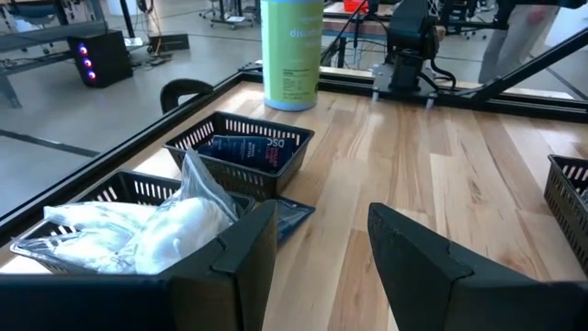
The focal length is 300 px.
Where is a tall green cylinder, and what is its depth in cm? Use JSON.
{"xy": [290, 17], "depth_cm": 47.1}
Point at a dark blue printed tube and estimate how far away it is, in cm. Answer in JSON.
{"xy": [262, 153], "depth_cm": 37.8}
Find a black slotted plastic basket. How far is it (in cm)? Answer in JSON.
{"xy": [566, 187], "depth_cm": 30.5}
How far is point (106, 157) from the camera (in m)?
0.389
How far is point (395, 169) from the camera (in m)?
0.407
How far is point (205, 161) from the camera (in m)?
0.333
